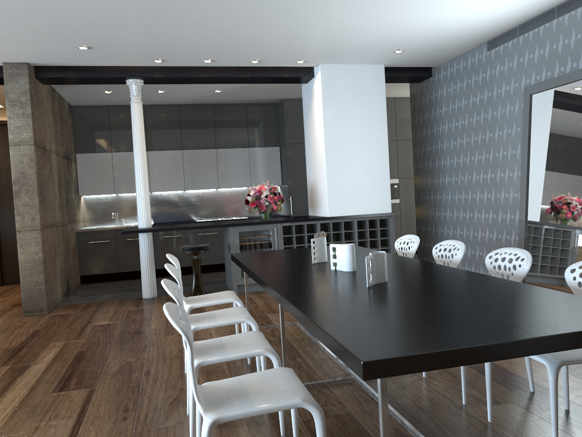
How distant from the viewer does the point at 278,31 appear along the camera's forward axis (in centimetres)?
533

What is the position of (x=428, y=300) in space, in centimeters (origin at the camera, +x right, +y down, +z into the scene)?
(63, 37, 231)

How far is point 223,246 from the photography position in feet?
28.9

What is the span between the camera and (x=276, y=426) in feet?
8.99

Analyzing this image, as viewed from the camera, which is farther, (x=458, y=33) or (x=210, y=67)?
(x=210, y=67)

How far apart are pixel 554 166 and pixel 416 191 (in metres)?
3.14

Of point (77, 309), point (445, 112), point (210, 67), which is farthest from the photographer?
point (445, 112)

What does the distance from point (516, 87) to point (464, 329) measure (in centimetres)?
476

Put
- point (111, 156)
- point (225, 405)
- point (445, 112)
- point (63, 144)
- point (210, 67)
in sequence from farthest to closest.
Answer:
1. point (111, 156)
2. point (63, 144)
3. point (445, 112)
4. point (210, 67)
5. point (225, 405)

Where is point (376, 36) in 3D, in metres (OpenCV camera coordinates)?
(0.97, -2.06, 5.73)

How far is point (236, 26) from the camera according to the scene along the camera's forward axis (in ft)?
16.8

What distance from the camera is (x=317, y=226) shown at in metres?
6.88

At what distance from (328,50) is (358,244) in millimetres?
2761

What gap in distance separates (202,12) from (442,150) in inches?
162

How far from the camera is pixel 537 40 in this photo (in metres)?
5.35

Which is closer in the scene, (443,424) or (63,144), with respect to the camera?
(443,424)

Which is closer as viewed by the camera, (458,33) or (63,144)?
(458,33)

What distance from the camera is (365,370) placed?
1.52 m

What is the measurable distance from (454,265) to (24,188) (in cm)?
496

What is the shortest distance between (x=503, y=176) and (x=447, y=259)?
2.72 meters

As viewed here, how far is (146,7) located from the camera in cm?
450

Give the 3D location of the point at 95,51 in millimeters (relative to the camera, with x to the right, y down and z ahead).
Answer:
(-2197, -1878, 5673)

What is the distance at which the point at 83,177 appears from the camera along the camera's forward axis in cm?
863
